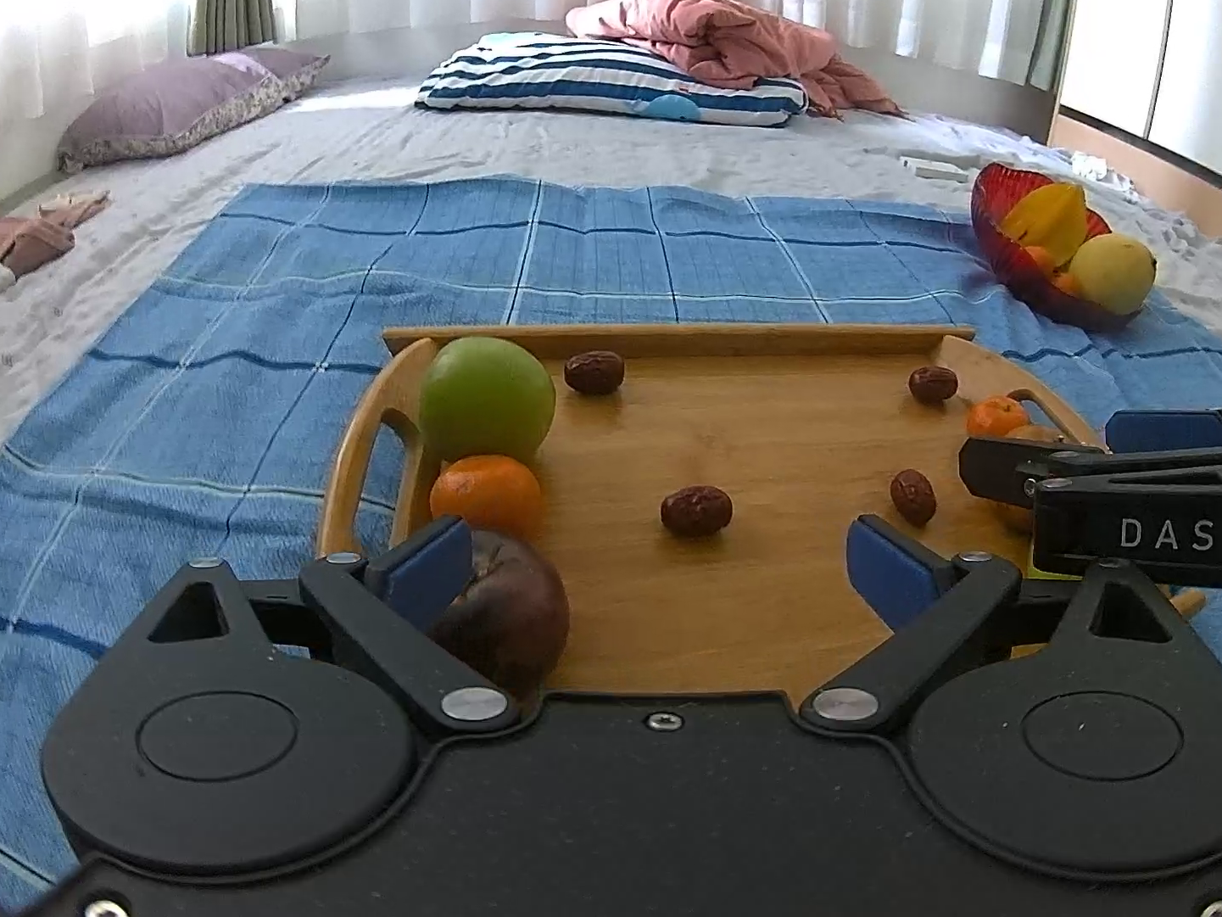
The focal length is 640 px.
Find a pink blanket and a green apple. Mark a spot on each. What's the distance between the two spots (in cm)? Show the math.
Pink blanket: at (730, 45), depth ≈ 104.5 cm
Green apple: at (489, 397), depth ≈ 25.0 cm
Difference across the image ≈ 62.8 cm
Depth difference = 104.5 - 25.0 = 79.5 cm
Straight-line distance = √(difference across the image² + depth difference²) = √(62.8² + 79.5²) = 101.3 cm
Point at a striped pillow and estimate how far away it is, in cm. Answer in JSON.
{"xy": [508, 68], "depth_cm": 104.9}
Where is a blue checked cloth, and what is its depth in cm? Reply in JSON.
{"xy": [192, 432], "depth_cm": 27.4}
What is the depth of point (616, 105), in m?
1.04
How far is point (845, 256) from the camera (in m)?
0.55
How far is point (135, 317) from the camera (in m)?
0.35
